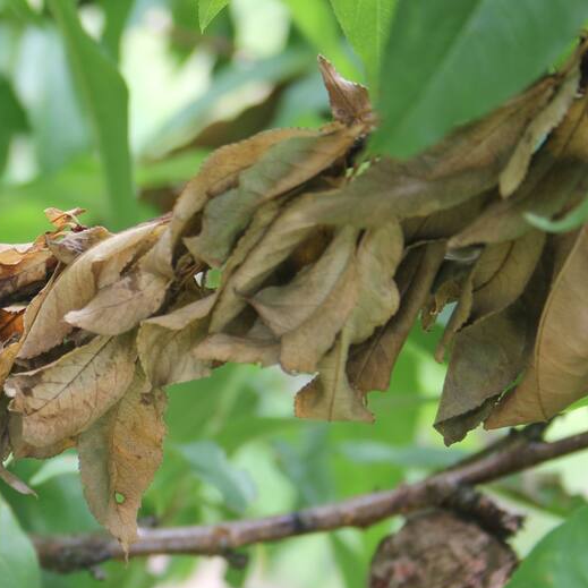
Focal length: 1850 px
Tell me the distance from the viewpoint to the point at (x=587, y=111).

about 29.2 centimetres

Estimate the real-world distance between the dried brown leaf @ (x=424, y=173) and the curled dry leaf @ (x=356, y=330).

about 2.8 centimetres

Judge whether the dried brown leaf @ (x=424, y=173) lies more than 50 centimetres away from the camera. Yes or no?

no

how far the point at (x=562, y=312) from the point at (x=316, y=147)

about 4.7 centimetres

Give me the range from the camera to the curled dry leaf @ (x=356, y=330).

about 30.3 centimetres

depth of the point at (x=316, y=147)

about 30.0 centimetres

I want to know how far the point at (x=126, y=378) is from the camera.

about 31.2 centimetres

